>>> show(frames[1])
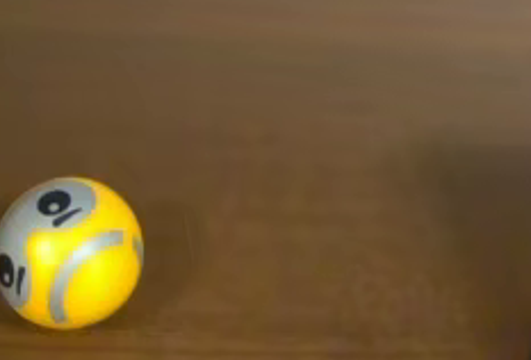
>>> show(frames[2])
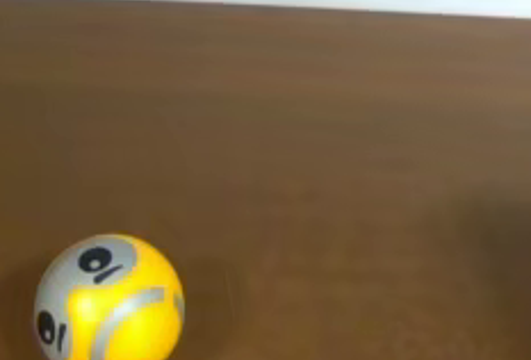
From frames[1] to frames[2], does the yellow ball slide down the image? Yes.
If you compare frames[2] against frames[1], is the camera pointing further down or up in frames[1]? Down.
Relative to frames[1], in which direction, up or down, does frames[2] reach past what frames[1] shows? Up.
